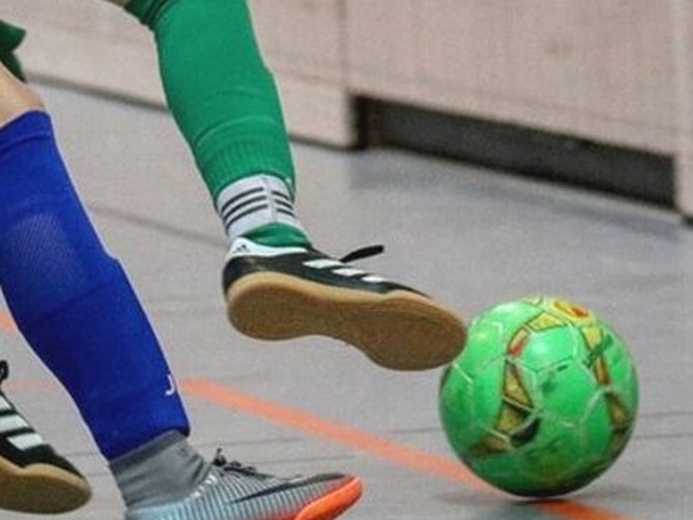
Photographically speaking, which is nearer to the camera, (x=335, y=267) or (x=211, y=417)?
(x=335, y=267)

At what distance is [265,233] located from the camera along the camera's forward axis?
9018 mm

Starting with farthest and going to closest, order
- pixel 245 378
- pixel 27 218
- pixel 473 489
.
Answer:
pixel 245 378
pixel 473 489
pixel 27 218

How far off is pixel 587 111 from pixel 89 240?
24.2 feet

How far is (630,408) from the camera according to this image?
31.4 feet

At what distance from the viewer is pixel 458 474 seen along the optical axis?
32.7ft

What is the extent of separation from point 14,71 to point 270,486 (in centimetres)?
149

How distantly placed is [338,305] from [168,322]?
158 inches

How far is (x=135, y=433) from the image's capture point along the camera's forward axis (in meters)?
8.27

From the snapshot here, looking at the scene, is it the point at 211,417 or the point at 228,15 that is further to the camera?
the point at 211,417

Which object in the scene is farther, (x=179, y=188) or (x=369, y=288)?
(x=179, y=188)

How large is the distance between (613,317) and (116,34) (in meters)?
7.63

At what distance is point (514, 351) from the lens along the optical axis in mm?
9557

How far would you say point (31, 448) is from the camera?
9.41 m

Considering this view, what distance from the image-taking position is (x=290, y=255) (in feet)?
29.3

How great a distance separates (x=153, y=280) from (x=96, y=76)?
6.62 metres

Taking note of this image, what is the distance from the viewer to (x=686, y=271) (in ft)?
44.6

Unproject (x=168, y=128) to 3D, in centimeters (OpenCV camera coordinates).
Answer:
(-49, -36, 1854)

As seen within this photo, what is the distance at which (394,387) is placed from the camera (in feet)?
37.2

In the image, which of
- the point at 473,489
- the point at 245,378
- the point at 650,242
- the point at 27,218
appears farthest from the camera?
the point at 650,242

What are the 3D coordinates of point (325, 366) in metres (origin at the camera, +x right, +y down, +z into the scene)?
(-0.04, 0.18, 11.74)

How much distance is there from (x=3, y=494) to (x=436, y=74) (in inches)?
295

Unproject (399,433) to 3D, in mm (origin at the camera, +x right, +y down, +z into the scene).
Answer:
(82, 271, 10605)
